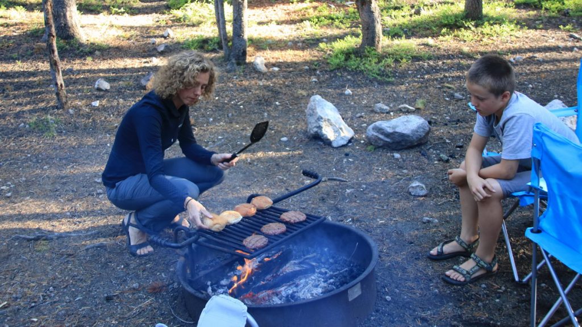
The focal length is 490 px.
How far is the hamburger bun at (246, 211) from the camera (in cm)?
333.4
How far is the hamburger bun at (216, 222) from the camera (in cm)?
305.1
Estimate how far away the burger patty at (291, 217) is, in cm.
322.1
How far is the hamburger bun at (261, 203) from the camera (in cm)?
345.3
